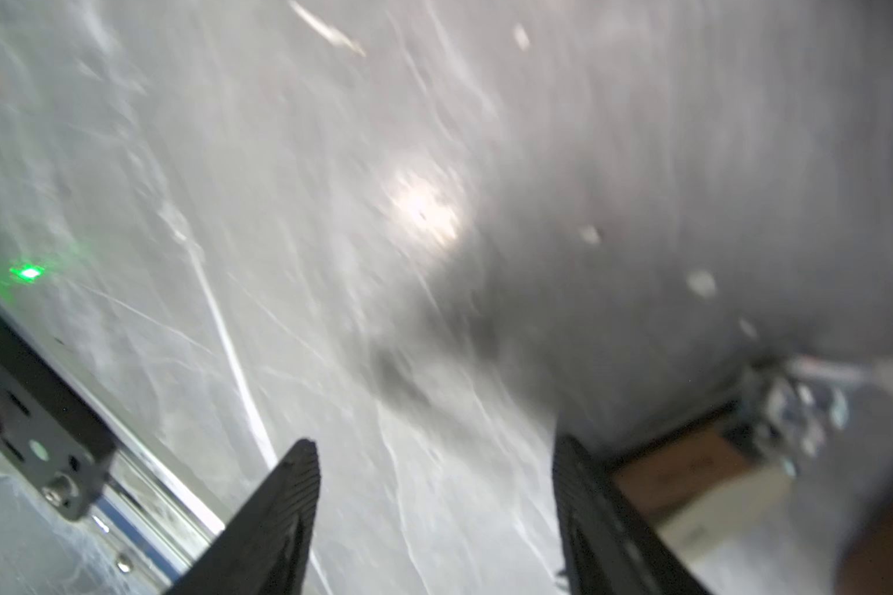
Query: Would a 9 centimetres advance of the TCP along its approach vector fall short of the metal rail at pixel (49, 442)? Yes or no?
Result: No
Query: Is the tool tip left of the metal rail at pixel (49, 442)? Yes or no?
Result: No
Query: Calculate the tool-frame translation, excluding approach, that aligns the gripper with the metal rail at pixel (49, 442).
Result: Left by 15.9 centimetres and down by 6.0 centimetres
